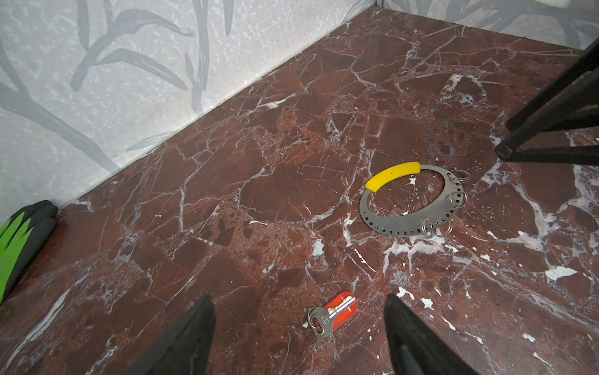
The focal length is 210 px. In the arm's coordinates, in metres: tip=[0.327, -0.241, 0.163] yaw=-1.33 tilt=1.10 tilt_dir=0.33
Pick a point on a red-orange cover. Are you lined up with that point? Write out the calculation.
Red-orange cover: at (341, 318)
Going straight down, the gripper lands at: (322, 331)
Error right in the image ~ 0.021 m
Error up in the image ~ 0.010 m
Image right, in the arm's axes = (cos(yaw), sin(yaw)) = (cos(-1.33), sin(-1.33)) = (0.238, -0.971)
Image up, in the arm's axes = (-sin(yaw), cos(yaw)) = (0.971, 0.238)
Move = error right * image right + error up * image up = 0.021 * (0.238, -0.971) + 0.010 * (0.971, 0.238) = (0.015, -0.018) m
New position = tip + move = (0.327, -0.241) + (0.015, -0.018) = (0.342, -0.259) m
Length of the move = sqrt(0.015**2 + (-0.018)**2) = 0.023 m
Lined up (within 0.02 m)? 0.023 >= 0.02, so no
